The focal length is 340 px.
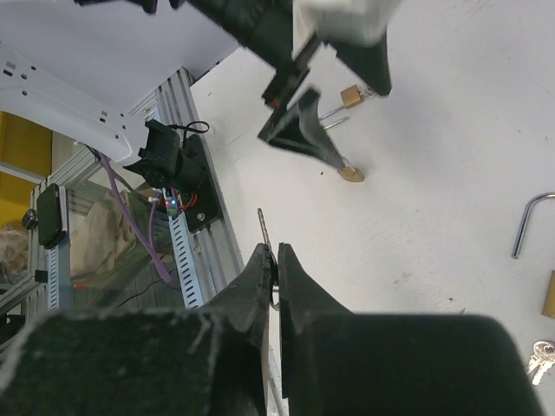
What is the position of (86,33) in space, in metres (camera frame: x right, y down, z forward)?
(-0.371, -0.341, 0.643)

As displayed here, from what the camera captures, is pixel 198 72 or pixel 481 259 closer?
pixel 481 259

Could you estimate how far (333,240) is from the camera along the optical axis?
0.46 m

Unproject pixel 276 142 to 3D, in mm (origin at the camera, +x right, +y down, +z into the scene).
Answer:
(-2, -60, 301)

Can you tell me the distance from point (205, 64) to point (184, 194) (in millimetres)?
363

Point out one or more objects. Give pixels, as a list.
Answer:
- thin metal key [264, 227]

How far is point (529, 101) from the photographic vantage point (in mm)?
393

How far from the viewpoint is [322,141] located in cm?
27.9

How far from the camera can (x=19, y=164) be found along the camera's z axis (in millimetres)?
2332

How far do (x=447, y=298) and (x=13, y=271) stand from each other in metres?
2.69

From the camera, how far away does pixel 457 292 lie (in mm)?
368

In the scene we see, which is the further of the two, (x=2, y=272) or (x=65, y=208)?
(x=2, y=272)

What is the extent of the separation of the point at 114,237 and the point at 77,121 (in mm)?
609

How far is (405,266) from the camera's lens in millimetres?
403

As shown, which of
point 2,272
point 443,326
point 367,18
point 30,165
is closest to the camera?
point 443,326

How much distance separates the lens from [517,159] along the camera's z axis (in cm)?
38.0

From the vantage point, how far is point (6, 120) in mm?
2447

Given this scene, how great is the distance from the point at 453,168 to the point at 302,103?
27.4cm
